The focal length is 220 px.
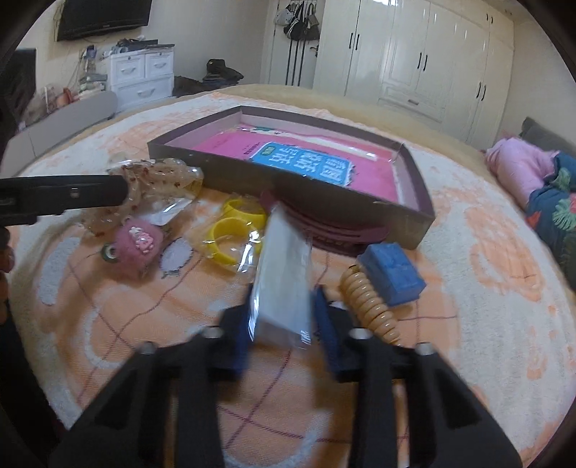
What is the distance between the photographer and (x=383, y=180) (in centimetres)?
26.9

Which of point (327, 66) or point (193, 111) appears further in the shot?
point (327, 66)

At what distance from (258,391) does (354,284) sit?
0.267 feet

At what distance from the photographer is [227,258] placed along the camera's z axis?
0.132 m

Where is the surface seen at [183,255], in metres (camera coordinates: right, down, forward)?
(-0.069, 0.012, 0.138)

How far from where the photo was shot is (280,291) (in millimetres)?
106

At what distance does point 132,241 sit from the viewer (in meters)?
0.108

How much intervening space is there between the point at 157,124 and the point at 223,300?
0.433m

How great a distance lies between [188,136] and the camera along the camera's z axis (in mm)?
263

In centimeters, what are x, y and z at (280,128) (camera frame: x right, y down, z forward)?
(-1.0, -19.4, 36.3)

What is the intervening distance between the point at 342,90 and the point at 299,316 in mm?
2739

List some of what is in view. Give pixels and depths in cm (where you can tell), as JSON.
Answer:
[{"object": "shallow brown cardboard box", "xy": [414, 216], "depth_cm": 15.6}, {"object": "clear plastic packet", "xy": [284, 284]}]

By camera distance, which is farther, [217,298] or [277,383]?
[217,298]

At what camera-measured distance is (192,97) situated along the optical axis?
26.16 inches

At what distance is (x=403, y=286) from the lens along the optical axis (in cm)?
11.4

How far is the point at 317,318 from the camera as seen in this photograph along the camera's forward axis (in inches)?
3.91

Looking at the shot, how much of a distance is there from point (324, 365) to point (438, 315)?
9.1 centimetres

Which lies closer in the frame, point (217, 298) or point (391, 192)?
point (217, 298)
